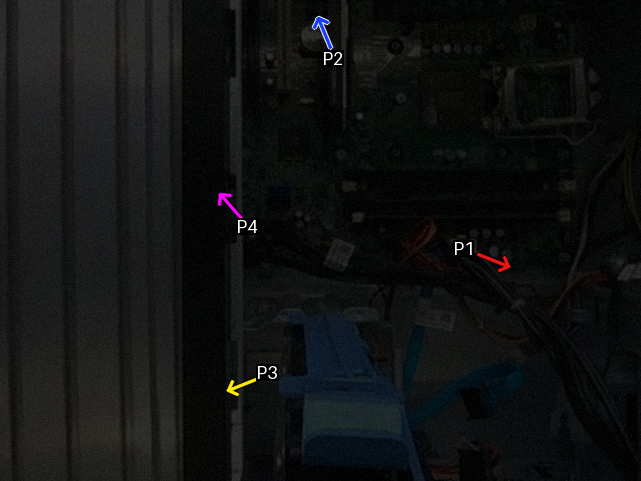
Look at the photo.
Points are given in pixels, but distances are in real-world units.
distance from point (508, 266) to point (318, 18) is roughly 0.218 m
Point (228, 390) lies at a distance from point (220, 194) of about 0.089 m.
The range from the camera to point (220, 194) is 0.284 m.
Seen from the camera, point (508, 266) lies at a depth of 0.454 m.
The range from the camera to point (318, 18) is 0.438 m.
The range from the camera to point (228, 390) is 0.290 m.
